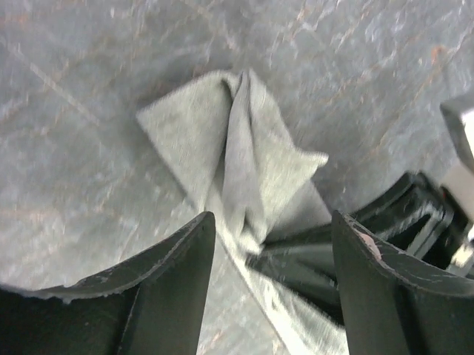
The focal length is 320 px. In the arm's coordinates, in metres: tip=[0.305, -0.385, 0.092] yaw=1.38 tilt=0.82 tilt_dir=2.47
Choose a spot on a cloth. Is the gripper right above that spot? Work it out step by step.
Cloth: pixel (212, 126)
Where the gripper would land: (228, 191)
Gap right in the image: about -0.006 m
Gap up in the image: about 0.042 m
Image right, in the arm's axes = (cos(yaw), sin(yaw)) = (cos(1.38), sin(1.38)) = (0.190, 0.982)
Image up, in the arm's axes = (-sin(yaw), cos(yaw)) = (-0.982, 0.190)
Move = gap right * image right + gap up * image up = -0.006 * (0.190, 0.982) + 0.042 * (-0.982, 0.190) = (-0.042, 0.002) m
New position = tip + move = (0.305, -0.385) + (-0.042, 0.002) = (0.263, -0.383) m
Distance to move = sqrt((-0.042)^2 + 0.002^2) = 0.042 m
Lined up (within 0.02 m)? 0.042 >= 0.02, so no
